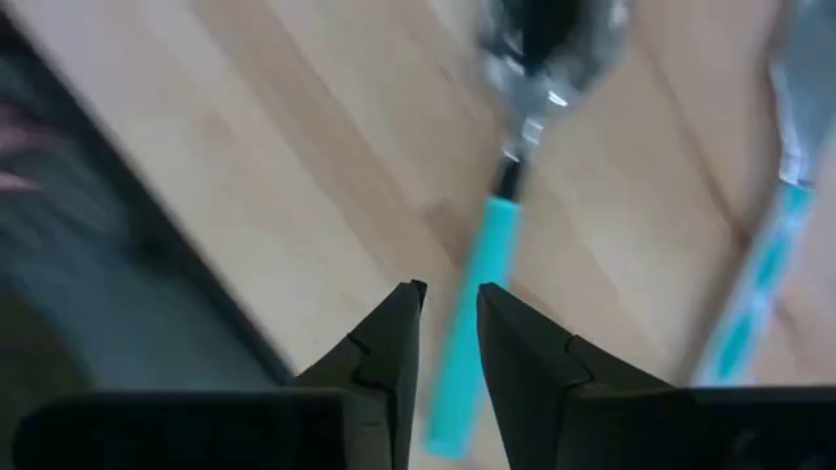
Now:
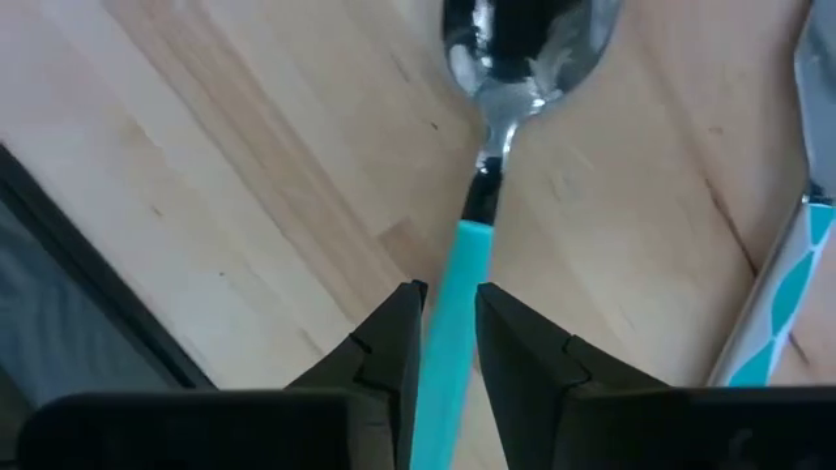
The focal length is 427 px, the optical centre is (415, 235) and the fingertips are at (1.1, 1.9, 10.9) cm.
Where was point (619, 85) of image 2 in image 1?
[629, 85]
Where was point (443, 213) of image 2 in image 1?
[477, 194]
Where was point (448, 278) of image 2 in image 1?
[476, 253]
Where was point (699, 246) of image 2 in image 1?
[694, 223]
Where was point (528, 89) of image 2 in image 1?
[552, 89]
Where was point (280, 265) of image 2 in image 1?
[335, 239]
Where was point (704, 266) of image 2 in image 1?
[699, 242]
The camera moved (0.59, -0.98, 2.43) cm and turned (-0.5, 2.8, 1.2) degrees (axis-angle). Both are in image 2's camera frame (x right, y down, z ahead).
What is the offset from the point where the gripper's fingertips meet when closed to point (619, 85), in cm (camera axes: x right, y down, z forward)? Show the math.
Match in image 1: (629, 85)
Lens distortion: small
Corrected for the turn = (629, 85) rotated by (0.5, -2.8, -1.2) degrees = (601, 80)
Parallax in x = 601 − 619 = -18 px
Pixels from centre = 601 − 415 = 186 px
Depth = (focal length × move right − pixels from centre × move ahead) / parallax = (427 × 0.59 − 186 × 2.43) / (-18) = (251.93 − 451.98) / (-18) = -200.05 / (-18) = 11.1 cm
Right of the camera = (x − centre x) × depth / focal length = (619 − 415) × 11.1 / 427 = 5.3 cm
Down from the camera = (y − centre y) × depth / focal length = (85 − 235) × 11.1 / 427 = -3.9 cm
From the fingertips = (right, down, depth) − fingertips = (5.3, -3.9, 11.1) − (1.1, 1.9, 10.9) = (4.2, -5.8, 0.2) cm
Would closing now pinch that exact spot? no
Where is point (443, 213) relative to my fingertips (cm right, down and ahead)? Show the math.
Match in image 1: (477, 194)
Lens distortion: small
Corrected for the turn = (477, 194) rotated by (0.5, -2.8, -1.2) degrees = (455, 189)
Parallax in y = 189 − 213 = -24 px
Pixels from centre = 189 − 235 = -46 px
Depth = (focal length × move down − pixels from centre × move ahead) / parallax = (427 × (-0.98) − (-46) × 2.43) / (-24) = (-418.46 − (-111.78)) / (-24) = -306.68 / (-24) = 12.8 cm
Right of the camera = (x − centre x) × depth / focal length = (443 − 415) × 12.8 / 427 = 0.8 cm
Down from the camera = (y − centre y) × depth / focal length = (213 − 235) × 12.8 / 427 = -0.7 cm
From the fingertips = (right, down, depth) − fingertips = (0.8, -0.7, 12.8) − (1.1, 1.9, 10.9) = (-0.3, -2.6, 1.9) cm
Would closing now pinch that exact spot? no
